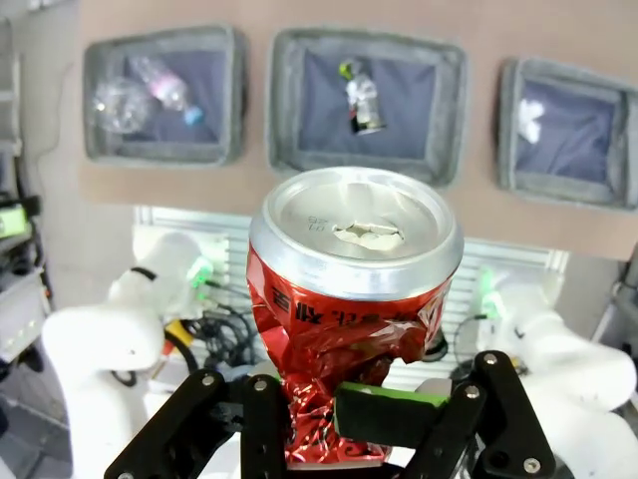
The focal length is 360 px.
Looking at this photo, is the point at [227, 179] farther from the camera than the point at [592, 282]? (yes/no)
No
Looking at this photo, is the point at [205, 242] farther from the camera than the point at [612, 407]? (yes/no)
Yes
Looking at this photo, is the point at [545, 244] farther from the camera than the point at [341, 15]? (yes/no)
Yes
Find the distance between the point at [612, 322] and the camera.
155.4 cm
